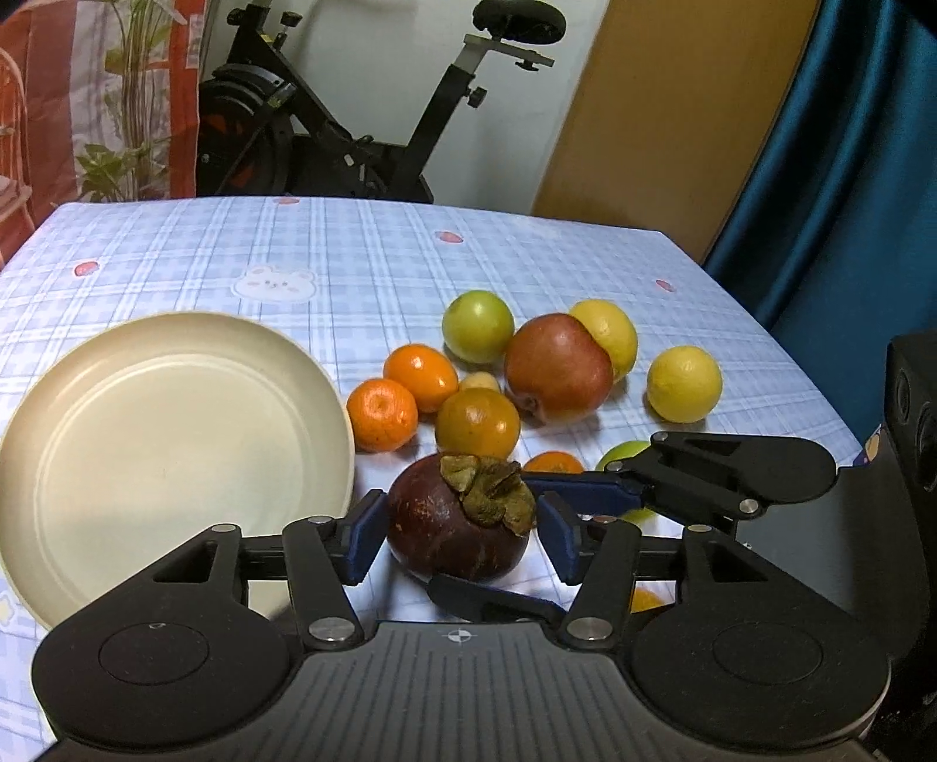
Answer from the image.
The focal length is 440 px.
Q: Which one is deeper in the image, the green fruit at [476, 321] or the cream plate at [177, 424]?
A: The green fruit, I'd say.
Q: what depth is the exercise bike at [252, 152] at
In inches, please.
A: 38 in, roughly.
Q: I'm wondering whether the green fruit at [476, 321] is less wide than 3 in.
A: yes
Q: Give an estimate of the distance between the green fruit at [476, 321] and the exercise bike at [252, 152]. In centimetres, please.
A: About 109 cm, straight-line.
